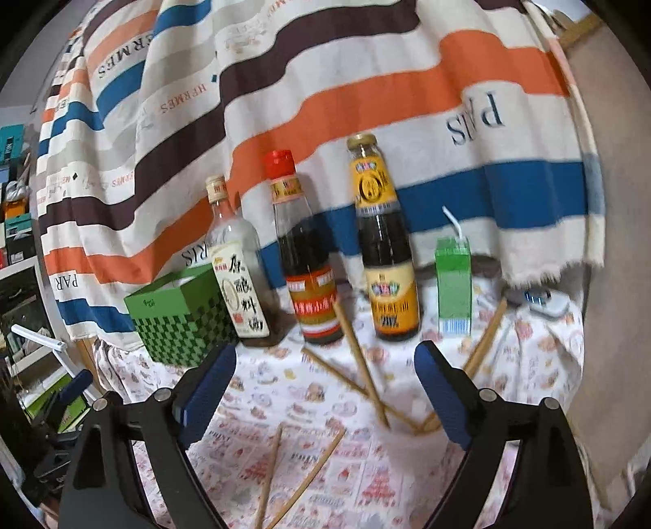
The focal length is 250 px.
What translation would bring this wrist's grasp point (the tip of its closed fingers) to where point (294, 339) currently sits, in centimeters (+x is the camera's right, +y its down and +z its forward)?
(-4.7, 5.9, 22.6)

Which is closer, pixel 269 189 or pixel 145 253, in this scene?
pixel 269 189

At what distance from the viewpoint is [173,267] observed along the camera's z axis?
1.412 ft

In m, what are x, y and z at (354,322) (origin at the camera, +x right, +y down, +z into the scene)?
(0.042, 0.072, 0.370)

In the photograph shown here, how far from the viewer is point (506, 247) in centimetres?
19.2

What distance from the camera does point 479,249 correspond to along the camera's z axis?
279 mm

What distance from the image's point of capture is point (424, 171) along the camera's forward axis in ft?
0.87

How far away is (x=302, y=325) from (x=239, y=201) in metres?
0.19

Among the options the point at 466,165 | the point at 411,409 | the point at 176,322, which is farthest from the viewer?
the point at 176,322

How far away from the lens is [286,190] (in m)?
0.28

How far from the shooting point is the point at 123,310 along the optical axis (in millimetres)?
398

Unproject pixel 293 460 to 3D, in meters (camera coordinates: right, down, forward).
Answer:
(-0.047, 0.270, 0.288)

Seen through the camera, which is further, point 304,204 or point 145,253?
point 145,253

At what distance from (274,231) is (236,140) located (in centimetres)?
14.0

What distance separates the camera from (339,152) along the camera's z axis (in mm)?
260

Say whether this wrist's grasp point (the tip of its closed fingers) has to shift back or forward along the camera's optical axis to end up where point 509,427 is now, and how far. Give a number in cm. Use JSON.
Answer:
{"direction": "back", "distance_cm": 7.7}

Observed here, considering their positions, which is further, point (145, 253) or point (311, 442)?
point (145, 253)

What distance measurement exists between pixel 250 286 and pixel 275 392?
6.41 inches

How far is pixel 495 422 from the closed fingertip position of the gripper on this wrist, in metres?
0.09

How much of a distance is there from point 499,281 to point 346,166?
27.0 cm

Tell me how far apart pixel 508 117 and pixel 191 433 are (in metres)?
0.29

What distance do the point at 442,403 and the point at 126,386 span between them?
71.1 cm

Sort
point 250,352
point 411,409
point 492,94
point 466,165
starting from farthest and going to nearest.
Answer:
point 250,352 > point 411,409 > point 466,165 > point 492,94

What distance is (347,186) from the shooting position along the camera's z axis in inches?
10.79

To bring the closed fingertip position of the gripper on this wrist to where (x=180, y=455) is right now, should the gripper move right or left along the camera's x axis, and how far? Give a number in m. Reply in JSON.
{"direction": "left", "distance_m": 0.040}

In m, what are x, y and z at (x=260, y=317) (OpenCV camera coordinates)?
(-0.091, 0.059, 0.333)

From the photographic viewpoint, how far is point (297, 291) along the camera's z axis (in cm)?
30.7
